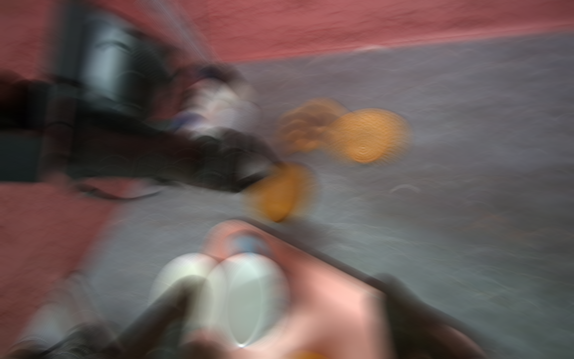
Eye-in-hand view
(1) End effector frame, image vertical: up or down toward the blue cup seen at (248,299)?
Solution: The answer is down.
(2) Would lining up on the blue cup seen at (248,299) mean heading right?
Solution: no
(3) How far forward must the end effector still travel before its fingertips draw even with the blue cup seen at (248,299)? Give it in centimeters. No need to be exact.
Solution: The blue cup seen at (248,299): 12 cm.
